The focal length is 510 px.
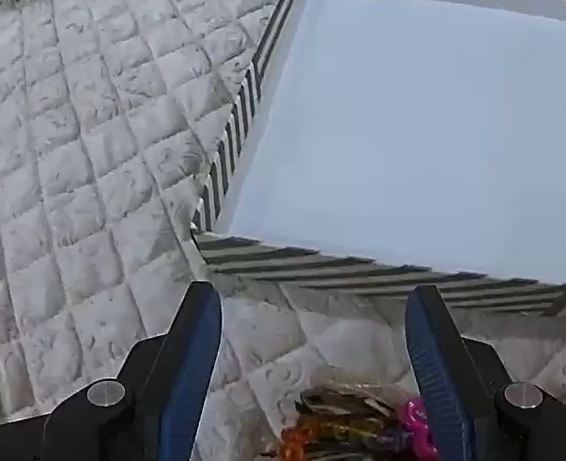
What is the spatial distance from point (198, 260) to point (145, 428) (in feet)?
0.52

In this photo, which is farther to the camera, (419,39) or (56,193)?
(419,39)

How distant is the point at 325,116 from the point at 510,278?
137 mm

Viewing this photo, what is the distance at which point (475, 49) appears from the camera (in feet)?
0.93

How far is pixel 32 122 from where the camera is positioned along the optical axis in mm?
295

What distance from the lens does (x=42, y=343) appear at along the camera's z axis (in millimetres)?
214

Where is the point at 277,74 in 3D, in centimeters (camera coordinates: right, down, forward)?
(-0.3, -8.7, 27.8)

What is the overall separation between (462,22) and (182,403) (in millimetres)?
300

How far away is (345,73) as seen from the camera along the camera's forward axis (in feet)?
0.92

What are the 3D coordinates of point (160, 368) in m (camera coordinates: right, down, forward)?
(-0.022, 0.025, 0.088)

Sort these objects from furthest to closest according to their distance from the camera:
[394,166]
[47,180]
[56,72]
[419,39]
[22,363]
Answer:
[56,72] → [419,39] → [47,180] → [394,166] → [22,363]

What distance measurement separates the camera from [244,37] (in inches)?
12.57

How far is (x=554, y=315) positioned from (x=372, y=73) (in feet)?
0.54

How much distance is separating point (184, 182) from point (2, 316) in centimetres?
11.6

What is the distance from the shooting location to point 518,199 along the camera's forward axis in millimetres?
226

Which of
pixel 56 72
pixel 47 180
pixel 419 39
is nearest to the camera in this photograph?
pixel 47 180

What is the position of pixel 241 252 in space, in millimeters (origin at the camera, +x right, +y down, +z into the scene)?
(-16, 8, 200)

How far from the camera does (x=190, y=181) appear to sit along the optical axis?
259mm

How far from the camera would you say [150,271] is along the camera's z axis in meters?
0.23

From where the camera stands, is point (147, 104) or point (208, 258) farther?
point (147, 104)

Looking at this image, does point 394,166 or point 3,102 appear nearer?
point 394,166

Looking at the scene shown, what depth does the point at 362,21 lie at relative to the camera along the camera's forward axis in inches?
12.06

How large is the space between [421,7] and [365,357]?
23.5cm
